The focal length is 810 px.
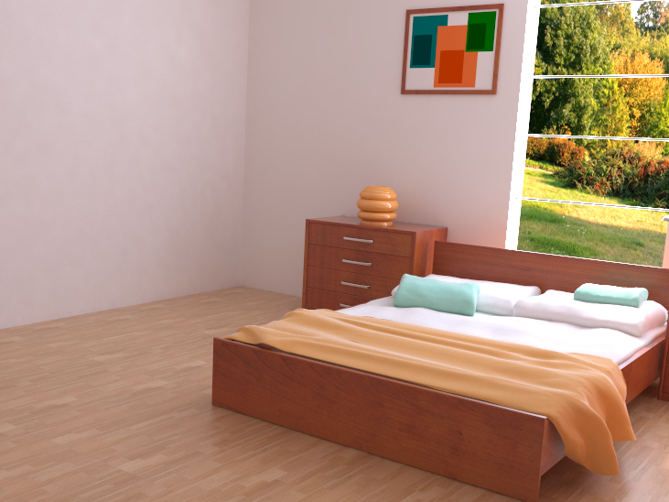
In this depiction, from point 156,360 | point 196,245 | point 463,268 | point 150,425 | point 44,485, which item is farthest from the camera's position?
point 196,245

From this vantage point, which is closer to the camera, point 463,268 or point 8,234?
point 8,234

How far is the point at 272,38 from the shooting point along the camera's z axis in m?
5.85

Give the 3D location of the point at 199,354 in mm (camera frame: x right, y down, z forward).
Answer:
(-708, 541, 4216)

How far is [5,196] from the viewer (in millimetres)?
4429

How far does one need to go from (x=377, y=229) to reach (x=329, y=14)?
1591 millimetres

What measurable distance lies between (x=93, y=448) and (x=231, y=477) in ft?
1.83

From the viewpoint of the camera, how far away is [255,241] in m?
6.09

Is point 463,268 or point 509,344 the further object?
point 463,268

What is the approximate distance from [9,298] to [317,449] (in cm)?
239

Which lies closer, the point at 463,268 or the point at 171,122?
the point at 463,268

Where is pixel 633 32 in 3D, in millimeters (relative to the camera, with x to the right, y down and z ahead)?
(2289, -1668, 6466)

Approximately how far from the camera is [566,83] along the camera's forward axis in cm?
671

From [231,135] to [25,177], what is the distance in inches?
70.2

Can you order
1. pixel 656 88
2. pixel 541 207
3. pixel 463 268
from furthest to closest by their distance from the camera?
pixel 541 207
pixel 656 88
pixel 463 268

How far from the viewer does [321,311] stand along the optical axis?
3839 mm

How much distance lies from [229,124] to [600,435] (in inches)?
153

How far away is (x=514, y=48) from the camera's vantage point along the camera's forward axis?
4868 millimetres

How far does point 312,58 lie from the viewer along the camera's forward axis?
567cm

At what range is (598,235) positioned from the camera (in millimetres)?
6721

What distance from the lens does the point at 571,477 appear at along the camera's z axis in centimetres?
289

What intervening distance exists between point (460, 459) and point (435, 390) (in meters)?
0.25

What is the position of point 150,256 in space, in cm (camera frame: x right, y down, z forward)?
(-124, 4, 540)
